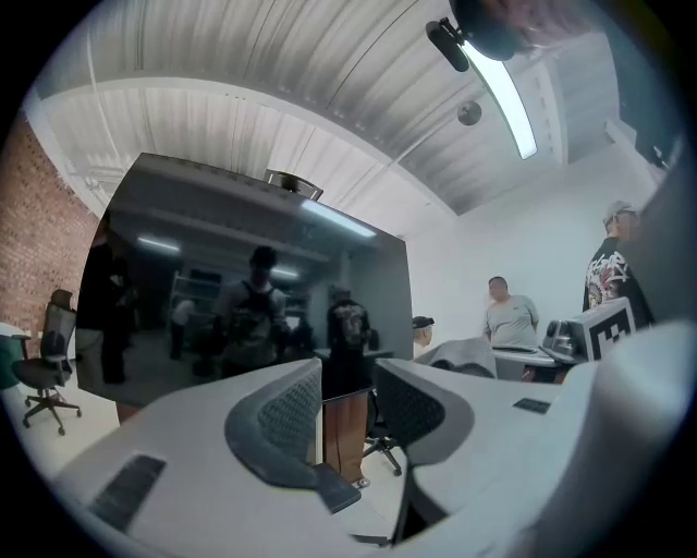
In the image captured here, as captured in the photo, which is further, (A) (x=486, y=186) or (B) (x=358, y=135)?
(A) (x=486, y=186)

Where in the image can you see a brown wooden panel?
[339,432]

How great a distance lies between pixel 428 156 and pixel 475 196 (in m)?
1.205

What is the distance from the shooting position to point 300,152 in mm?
1568

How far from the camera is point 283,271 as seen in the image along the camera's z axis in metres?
0.519

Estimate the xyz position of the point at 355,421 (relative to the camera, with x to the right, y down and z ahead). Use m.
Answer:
(0.041, 0.819, 0.752)

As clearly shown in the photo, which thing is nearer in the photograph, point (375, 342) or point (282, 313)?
point (282, 313)

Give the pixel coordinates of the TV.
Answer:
(239, 294)

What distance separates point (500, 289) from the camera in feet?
5.121

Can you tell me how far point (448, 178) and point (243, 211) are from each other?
8.329 feet

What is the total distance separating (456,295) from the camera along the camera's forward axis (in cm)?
222.9

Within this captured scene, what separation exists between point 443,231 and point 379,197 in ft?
4.292

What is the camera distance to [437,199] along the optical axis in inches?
82.06

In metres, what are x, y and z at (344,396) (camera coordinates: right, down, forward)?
(-0.013, 0.439, 0.526)

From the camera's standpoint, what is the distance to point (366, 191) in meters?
2.187

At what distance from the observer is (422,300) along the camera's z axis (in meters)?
2.706

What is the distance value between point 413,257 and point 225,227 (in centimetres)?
308.2

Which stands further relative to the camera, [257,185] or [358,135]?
[358,135]

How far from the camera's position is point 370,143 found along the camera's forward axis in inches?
54.31
